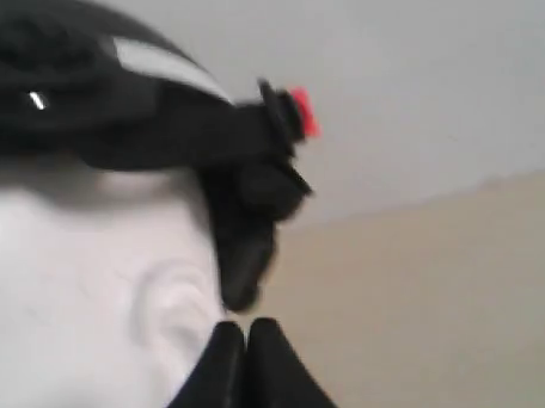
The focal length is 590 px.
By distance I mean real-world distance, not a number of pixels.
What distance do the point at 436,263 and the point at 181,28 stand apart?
35.1 centimetres

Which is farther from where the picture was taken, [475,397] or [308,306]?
[308,306]

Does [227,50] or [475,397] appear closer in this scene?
[475,397]

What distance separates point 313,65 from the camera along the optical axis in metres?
0.60

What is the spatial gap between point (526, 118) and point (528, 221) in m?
0.10

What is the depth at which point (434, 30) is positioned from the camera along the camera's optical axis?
0.54 meters

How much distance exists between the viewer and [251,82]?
0.63 metres

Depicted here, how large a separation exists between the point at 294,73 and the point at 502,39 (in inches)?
7.71

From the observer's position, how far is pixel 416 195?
65.9cm

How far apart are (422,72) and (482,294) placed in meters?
0.21

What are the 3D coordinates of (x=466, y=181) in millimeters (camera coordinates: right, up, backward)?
(202, 23, -629)

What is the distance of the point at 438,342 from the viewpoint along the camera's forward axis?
47.5cm

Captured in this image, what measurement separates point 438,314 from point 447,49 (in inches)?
9.36

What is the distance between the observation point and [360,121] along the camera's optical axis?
0.62 m

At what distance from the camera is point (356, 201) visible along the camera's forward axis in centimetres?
69.0

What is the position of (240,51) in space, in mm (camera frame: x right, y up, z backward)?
(-33, 159, -612)

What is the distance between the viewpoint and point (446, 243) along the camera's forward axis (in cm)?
58.3

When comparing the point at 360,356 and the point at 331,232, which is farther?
the point at 331,232

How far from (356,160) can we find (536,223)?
0.634ft

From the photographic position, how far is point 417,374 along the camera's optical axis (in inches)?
18.02

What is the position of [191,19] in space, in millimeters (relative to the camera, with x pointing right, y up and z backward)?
(-83, 191, -605)
